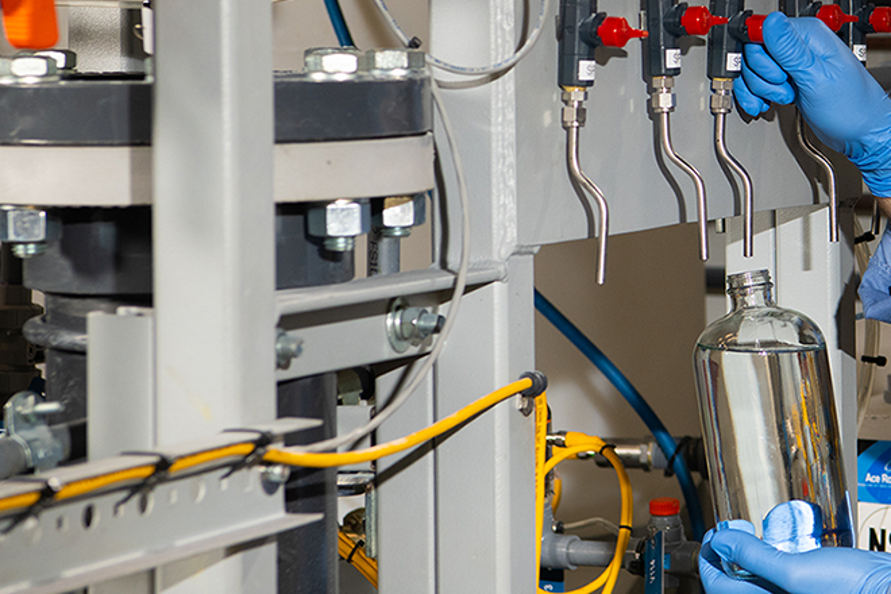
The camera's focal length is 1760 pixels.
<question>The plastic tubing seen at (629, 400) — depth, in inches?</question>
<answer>54.9 in</answer>
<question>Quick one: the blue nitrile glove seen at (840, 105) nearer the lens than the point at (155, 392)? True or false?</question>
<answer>false</answer>
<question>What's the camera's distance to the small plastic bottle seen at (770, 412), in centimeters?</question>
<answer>111.2 cm</answer>
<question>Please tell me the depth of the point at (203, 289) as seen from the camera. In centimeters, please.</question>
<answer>68.9 cm</answer>
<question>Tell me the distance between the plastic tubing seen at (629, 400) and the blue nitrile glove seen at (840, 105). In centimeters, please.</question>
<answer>43.0 cm</answer>
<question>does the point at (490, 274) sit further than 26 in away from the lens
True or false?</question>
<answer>true</answer>
